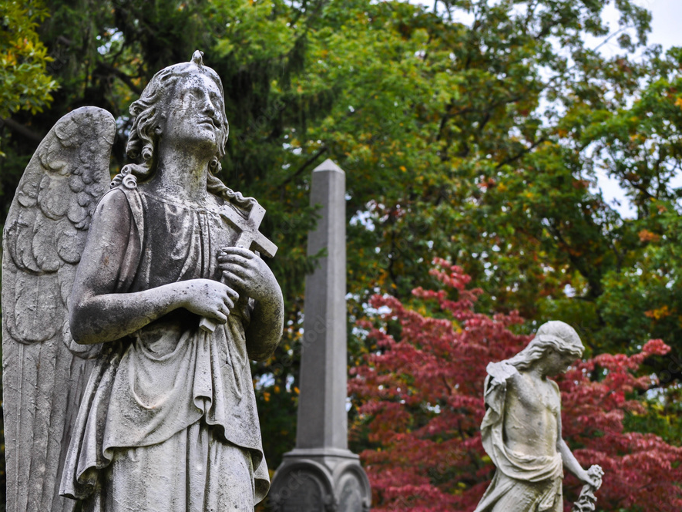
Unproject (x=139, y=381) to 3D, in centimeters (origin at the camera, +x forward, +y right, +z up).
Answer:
(303, -67, -42)

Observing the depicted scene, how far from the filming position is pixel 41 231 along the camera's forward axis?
12.4ft

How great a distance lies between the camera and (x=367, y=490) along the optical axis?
11929 mm

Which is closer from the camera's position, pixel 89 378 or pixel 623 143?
pixel 89 378

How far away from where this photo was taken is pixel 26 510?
3.46 metres

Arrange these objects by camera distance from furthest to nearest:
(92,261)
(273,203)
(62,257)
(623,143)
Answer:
(623,143), (273,203), (62,257), (92,261)

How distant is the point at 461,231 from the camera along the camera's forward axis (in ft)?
57.4

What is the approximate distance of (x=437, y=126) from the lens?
18128 millimetres

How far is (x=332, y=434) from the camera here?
1166cm

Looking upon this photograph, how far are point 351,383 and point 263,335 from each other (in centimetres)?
1026

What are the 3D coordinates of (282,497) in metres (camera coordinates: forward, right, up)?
(11.65, -0.75, -3.10)

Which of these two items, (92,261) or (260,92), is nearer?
(92,261)

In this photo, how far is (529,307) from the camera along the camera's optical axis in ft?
59.0

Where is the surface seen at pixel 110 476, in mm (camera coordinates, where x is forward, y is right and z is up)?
(2968, -757, -725)

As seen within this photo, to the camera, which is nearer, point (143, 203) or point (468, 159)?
point (143, 203)

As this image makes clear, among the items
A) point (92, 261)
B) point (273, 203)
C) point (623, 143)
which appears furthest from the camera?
point (623, 143)

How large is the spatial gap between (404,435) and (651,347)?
3.63 m

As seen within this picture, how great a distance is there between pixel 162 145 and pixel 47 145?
29.2 inches

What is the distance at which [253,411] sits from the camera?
320 centimetres

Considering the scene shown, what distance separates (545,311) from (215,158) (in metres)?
14.1

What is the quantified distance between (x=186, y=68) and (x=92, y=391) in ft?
4.14

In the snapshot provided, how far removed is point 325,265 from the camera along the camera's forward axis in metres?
12.6

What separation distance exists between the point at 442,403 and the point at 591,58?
9925 millimetres
